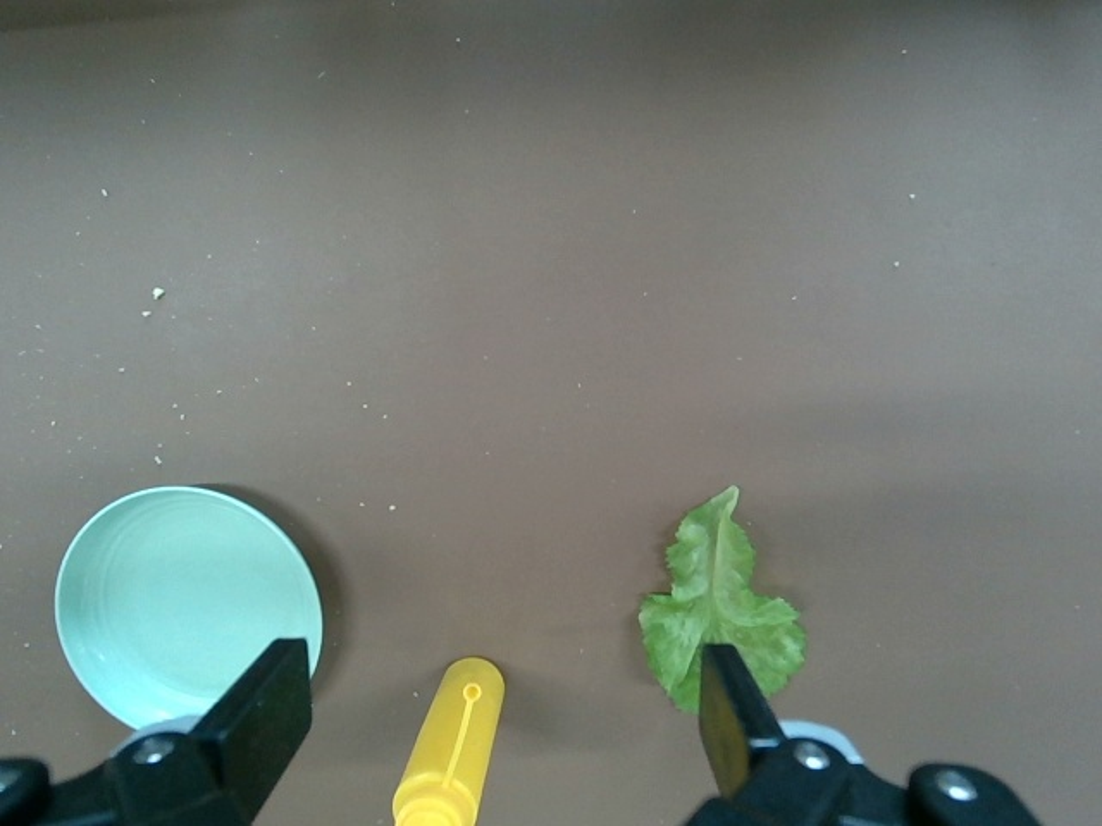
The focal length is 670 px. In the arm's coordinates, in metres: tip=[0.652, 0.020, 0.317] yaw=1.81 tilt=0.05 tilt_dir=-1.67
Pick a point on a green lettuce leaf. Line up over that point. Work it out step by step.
Green lettuce leaf: pixel (710, 606)
Spot straight below the gripper: (558, 455)
Error right in the picture ≈ 0.108 m
Error up in the picture ≈ -0.109 m
Picture right, in the arm's axes = (cos(yaw), sin(yaw)) = (cos(1.81), sin(1.81)) = (-0.237, 0.972)
Picture up, in the arm's axes = (-sin(yaw), cos(yaw)) = (-0.972, -0.237)
Move = error right × picture right + error up × picture up = 0.108 × (-0.237, 0.972) + (-0.109) × (-0.972, -0.237) = (0.080, 0.131) m
Target = tip + move = (0.652, 0.020) + (0.080, 0.131) = (0.732, 0.151) m
Distance to move = √(0.080² + 0.131²) = 0.153 m
Lined up to begin with (within 0.02 m)? 0.153 ≥ 0.02, so no
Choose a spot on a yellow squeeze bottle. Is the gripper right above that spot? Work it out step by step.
Yellow squeeze bottle: pixel (441, 783)
Spot straight below the gripper: (558, 455)
Error right in the picture ≈ -0.061 m
Error up in the picture ≈ -0.162 m
Picture right, in the arm's axes = (cos(yaw), sin(yaw)) = (cos(1.81), sin(1.81)) = (-0.237, 0.972)
Picture up, in the arm's axes = (-sin(yaw), cos(yaw)) = (-0.972, -0.237)
Move = error right × picture right + error up × picture up = -0.061 × (-0.237, 0.972) + (-0.162) × (-0.972, -0.237) = (0.172, -0.021) m
Target = tip + move = (0.652, 0.020) + (0.172, -0.021) = (0.824, -0.001) m
Distance to move = √(0.172² + (-0.021)²) = 0.173 m
Lined up (within 0.02 m)? 0.173 ≥ 0.02, so no
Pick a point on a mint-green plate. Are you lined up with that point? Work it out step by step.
Mint-green plate: pixel (181, 580)
Spot straight below the gripper: (558, 455)
Error right in the picture ≈ -0.283 m
Error up in the picture ≈ -0.094 m
Picture right, in the arm's axes = (cos(yaw), sin(yaw)) = (cos(1.81), sin(1.81)) = (-0.237, 0.972)
Picture up, in the arm's axes = (-sin(yaw), cos(yaw)) = (-0.972, -0.237)
Move = error right × picture right + error up × picture up = -0.283 × (-0.237, 0.972) + (-0.094) × (-0.972, -0.237) = (0.158, -0.253) m
Target = tip + move = (0.652, 0.020) + (0.158, -0.253) = (0.810, -0.233) m
Distance to move = √(0.158² + (-0.253)²) = 0.298 m
Lined up (within 0.02 m)? 0.298 ≥ 0.02, so no
